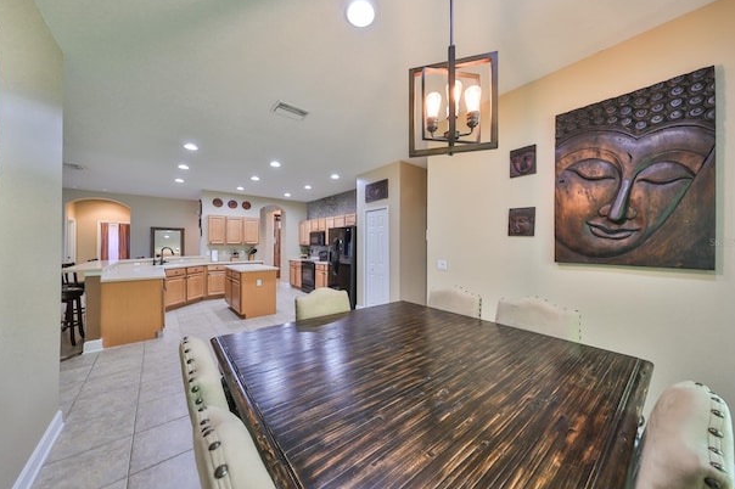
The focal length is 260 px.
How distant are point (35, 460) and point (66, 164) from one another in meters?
5.14

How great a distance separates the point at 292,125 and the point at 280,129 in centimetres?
20

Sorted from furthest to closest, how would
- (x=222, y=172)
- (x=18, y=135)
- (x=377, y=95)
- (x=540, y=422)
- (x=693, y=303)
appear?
(x=222, y=172), (x=377, y=95), (x=693, y=303), (x=18, y=135), (x=540, y=422)

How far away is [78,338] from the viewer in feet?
11.2

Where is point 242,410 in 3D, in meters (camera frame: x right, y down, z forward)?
(-0.41, 0.54, 0.84)

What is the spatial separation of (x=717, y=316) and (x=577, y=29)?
195cm

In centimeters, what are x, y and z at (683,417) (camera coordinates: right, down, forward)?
(77, 42, 65)

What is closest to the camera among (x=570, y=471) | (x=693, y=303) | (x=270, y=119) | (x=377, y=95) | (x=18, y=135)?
(x=570, y=471)

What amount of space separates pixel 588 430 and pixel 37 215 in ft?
8.97

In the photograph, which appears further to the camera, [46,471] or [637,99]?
[637,99]

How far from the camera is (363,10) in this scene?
4.98 feet

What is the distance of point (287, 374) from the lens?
1.03m

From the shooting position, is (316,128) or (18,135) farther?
(316,128)

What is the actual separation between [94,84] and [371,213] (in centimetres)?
368

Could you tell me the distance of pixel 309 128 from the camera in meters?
3.04

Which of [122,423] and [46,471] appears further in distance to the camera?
[122,423]

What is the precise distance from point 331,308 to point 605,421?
152cm

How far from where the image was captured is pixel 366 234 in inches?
191

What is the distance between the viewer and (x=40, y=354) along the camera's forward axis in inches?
59.9

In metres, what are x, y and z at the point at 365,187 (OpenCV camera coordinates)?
(-0.05, -1.09, 4.91)

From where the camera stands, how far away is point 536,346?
1.35 m

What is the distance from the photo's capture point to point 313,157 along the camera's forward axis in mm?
4033

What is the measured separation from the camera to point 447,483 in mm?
580
